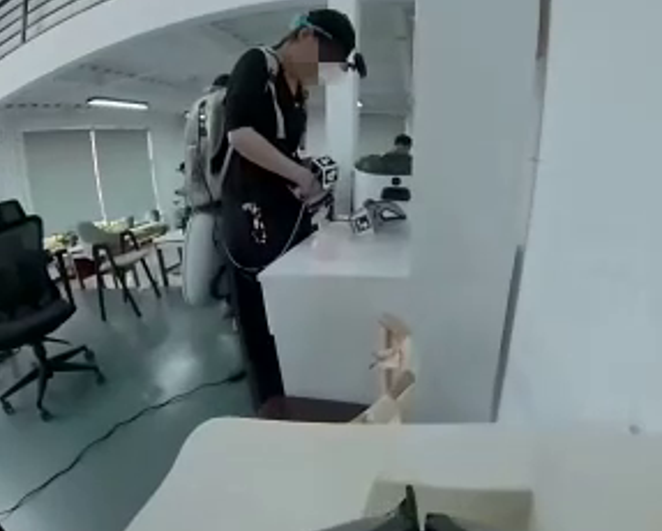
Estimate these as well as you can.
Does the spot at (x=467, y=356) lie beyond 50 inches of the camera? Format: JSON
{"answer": false}
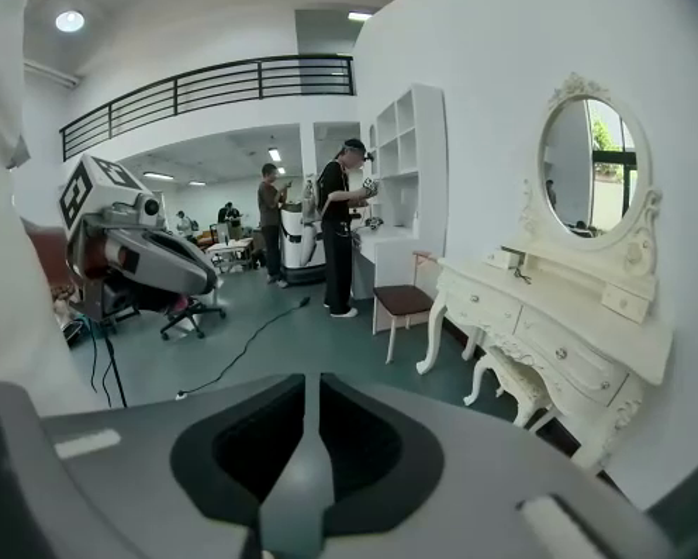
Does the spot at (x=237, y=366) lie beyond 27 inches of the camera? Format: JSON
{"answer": true}
